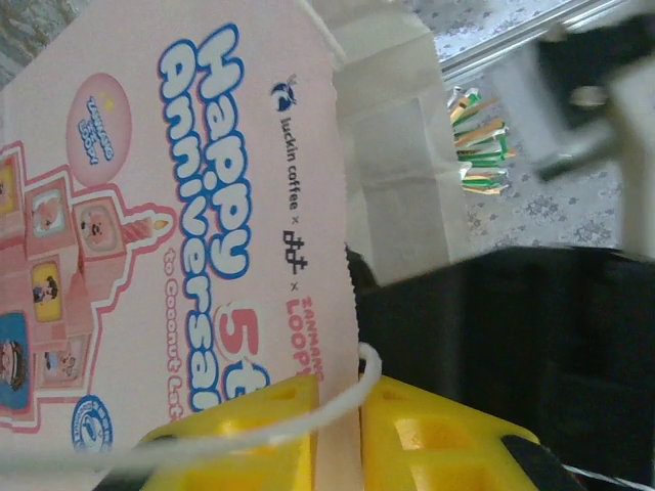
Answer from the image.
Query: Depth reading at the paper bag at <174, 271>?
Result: That's 12.5 cm.
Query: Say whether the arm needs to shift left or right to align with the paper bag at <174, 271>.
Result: For the paper bag at <174, 271>, it's left.
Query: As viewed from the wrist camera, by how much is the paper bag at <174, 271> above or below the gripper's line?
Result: The paper bag at <174, 271> is 1.0 cm up.
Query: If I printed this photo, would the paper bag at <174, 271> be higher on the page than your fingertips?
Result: Yes.
